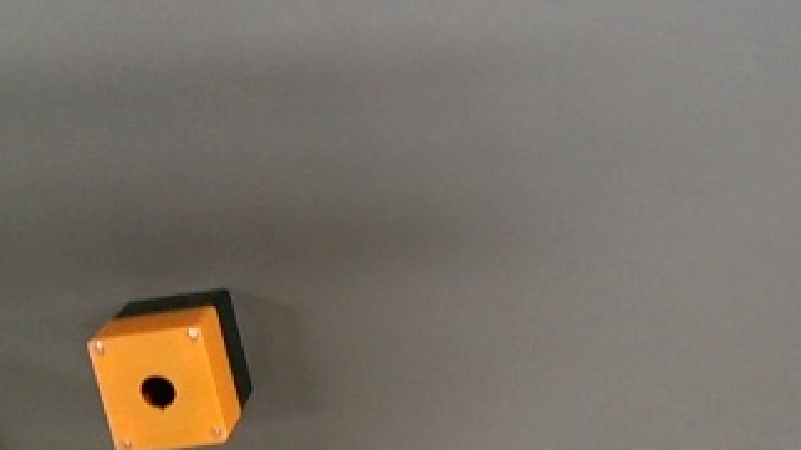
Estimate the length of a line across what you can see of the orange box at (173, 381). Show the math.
Physical size ≈ 9.8 cm
Edges: (153, 300), (190, 447)
Size in the image = sqrt((190 - 153)^2 + (447 - 300)^2) = 152 px
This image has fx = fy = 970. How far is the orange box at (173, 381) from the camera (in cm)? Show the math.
Distance = focal length * physical size / size in the image = 970 * 9.8 / 152 = 62.5 cm
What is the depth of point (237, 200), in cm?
62.1
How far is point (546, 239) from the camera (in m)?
0.620
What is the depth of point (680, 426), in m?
0.648
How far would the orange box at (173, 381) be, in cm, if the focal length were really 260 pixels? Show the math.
Distance = focal length * physical size / size in the image = 260 * 9.8 / 152 = 16.8 cm
